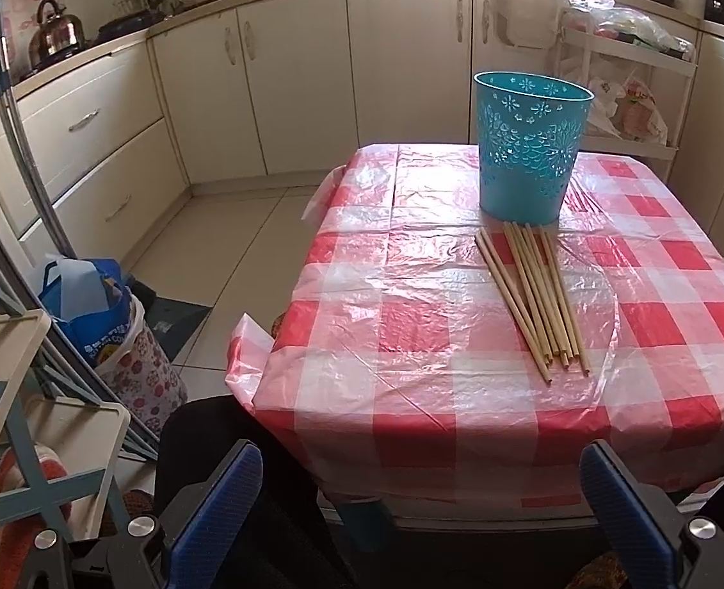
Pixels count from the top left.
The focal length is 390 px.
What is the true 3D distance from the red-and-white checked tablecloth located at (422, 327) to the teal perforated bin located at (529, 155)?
21.1 cm

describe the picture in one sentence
A teal bin with cut-out patterns and a bunch of thin wooden sticks are on a table with a red and white checked cover, with pale cabinets behind and two gripper fingers in the foreground.

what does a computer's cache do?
It keeps recently or often used data close at hand so it can be accessed faster.

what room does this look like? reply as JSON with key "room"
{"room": "kitchen"}

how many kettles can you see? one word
One

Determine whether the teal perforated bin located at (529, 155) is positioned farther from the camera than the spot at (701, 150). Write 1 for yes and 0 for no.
0

